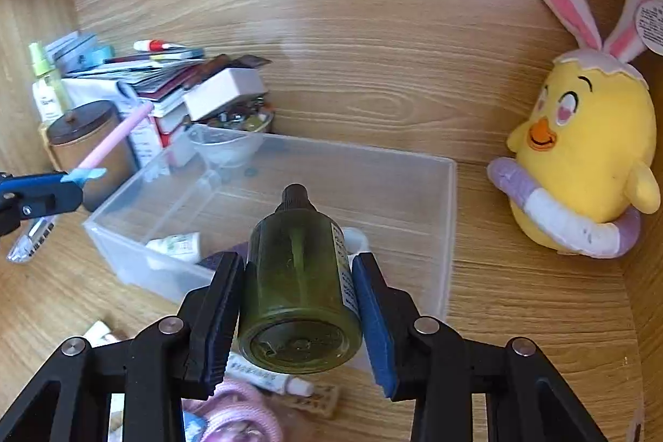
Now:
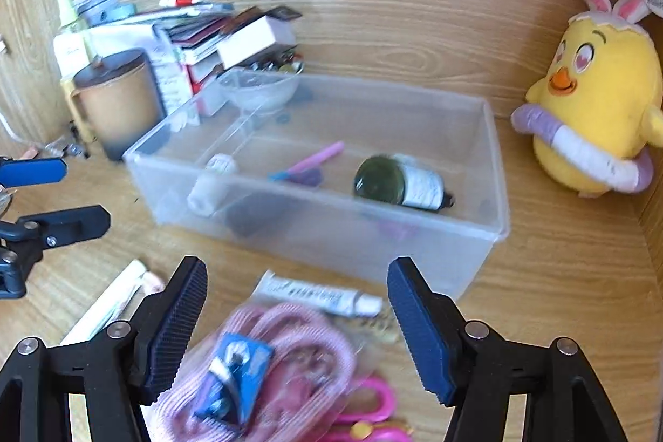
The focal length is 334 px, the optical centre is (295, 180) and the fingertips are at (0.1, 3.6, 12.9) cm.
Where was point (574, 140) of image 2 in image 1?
[549, 205]
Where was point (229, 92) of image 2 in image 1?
[195, 145]
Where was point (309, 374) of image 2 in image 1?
out of view
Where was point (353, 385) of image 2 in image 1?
out of view
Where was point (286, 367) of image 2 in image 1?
[218, 439]
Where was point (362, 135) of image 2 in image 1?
[325, 193]
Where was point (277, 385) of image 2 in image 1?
out of view
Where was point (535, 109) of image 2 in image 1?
[510, 167]
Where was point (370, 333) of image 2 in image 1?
[303, 410]
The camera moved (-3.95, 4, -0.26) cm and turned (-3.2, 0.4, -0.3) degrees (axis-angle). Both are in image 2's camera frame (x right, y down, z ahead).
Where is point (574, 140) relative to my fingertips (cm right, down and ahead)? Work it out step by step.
Same point in image 1: (549, 205)
Lens distortion: too large to triangulate
Estimated depth ~ 19.1 cm
Right of the camera ~ 21.9 cm
Down from the camera ~ -3.1 cm
Offset = (right, down, depth) - fingertips = (21.9, -3.1, 19.1) - (0.1, 3.6, 12.9) = (21.8, -6.7, 6.2) cm
Is that point where the fingertips would close? no
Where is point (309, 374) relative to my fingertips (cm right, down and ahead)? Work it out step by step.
Same point in image 1: out of view, so can't triangulate
Estimated depth ~ 14.8 cm
Right of the camera ~ 0.7 cm
Down from the camera ~ 9.8 cm
Offset = (right, down, depth) - fingertips = (0.7, 9.8, 14.8) - (0.1, 3.6, 12.9) = (0.6, 6.2, 1.9) cm
Is that point where the fingertips would close? no
